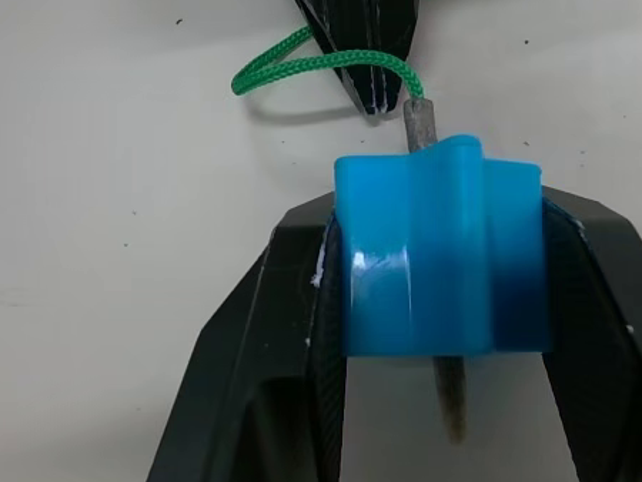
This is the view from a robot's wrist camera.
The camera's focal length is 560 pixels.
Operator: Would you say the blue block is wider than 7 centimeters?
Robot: Nope
